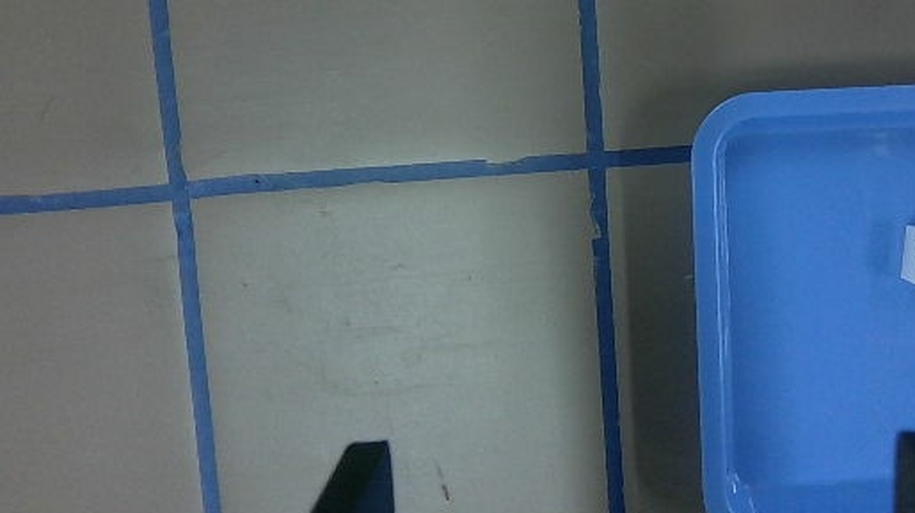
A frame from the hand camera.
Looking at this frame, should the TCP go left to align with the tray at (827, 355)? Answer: No
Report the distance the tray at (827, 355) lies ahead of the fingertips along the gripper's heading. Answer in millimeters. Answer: 329 millimeters
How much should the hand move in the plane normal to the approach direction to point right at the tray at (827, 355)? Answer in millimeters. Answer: Right by 138 millimeters; down by 99 millimeters
